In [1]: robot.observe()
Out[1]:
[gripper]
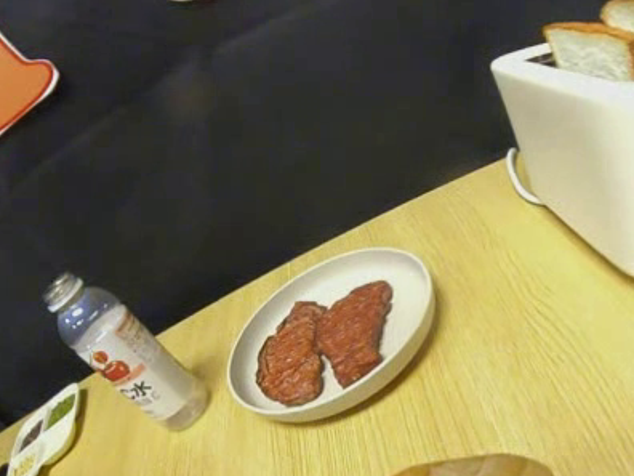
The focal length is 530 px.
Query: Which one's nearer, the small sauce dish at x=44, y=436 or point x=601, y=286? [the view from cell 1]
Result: Point x=601, y=286.
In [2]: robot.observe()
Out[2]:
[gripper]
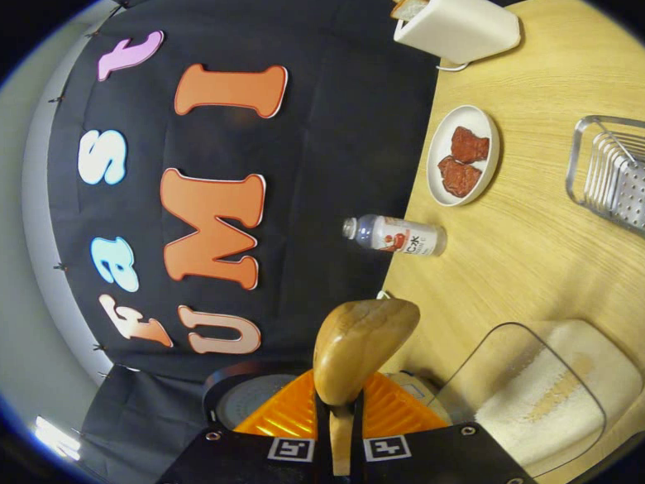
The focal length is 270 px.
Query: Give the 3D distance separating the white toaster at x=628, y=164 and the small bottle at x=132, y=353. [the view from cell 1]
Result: 15.7 inches.
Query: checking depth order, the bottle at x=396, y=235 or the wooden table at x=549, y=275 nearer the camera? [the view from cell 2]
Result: The wooden table.
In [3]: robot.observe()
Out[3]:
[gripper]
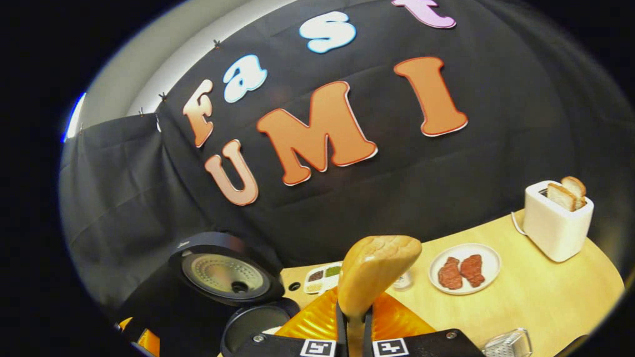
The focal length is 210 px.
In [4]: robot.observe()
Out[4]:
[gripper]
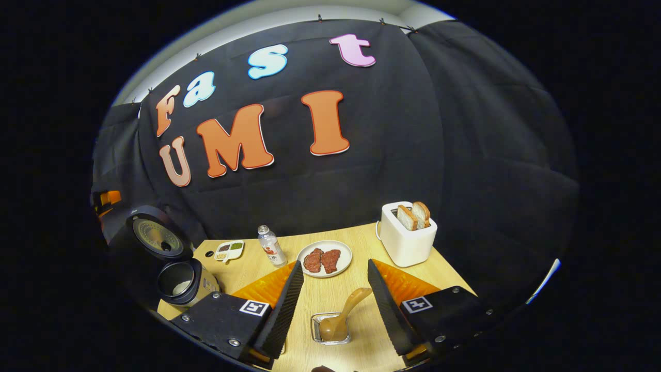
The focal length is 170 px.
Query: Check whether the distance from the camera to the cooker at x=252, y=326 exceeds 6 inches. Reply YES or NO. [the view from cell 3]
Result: YES.
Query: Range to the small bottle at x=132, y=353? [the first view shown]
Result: 16.1 inches.
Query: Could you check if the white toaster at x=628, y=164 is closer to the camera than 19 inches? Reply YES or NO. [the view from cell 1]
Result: YES.
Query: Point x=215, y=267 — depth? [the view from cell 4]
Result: 20.2 inches.
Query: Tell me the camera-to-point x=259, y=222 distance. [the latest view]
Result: 29.2 inches.
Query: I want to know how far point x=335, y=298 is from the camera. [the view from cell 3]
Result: 4.1 inches.
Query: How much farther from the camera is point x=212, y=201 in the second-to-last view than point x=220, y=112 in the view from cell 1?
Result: 14.2 inches.
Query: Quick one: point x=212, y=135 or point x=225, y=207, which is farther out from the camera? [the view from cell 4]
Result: Point x=225, y=207.
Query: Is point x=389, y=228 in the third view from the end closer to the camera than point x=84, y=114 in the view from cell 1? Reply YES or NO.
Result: YES.
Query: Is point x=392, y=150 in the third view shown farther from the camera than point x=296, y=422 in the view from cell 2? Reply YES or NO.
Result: YES.
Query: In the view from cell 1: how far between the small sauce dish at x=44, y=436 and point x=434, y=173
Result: 25.1 inches.
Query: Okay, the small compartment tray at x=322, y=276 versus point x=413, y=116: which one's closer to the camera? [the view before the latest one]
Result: Point x=413, y=116.
